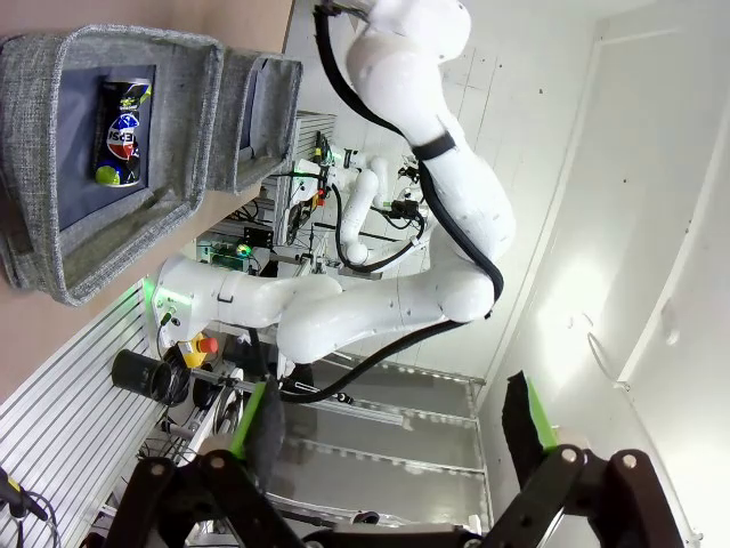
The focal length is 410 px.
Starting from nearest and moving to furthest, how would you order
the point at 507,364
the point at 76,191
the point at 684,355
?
the point at 76,191
the point at 684,355
the point at 507,364

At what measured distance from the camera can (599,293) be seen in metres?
2.486

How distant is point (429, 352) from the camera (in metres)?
4.332

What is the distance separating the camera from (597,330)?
242.5 centimetres

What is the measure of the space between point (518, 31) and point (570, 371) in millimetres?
2712

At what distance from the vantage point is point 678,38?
1.657 meters

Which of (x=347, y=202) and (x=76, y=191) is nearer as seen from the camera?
(x=76, y=191)

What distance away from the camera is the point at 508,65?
2978mm

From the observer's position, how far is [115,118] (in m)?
0.328

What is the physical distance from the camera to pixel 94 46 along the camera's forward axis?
277 millimetres

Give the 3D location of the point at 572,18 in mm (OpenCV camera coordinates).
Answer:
(1686, -2183, 2677)

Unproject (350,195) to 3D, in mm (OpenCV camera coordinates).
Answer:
(-94, -403, 1954)

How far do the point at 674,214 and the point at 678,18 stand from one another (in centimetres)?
127.3

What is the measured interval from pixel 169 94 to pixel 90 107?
13.9 centimetres

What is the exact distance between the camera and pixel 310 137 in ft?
6.855

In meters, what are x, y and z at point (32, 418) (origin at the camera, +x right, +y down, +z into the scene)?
(-0.504, 0.206, 0.442)

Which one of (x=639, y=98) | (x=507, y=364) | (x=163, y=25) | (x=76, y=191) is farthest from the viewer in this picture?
(x=507, y=364)

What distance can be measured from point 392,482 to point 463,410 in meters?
1.284

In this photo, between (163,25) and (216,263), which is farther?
(216,263)

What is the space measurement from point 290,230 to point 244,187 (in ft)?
4.847

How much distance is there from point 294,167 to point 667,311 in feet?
6.658

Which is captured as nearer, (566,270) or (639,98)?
(639,98)

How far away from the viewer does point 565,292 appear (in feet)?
9.918
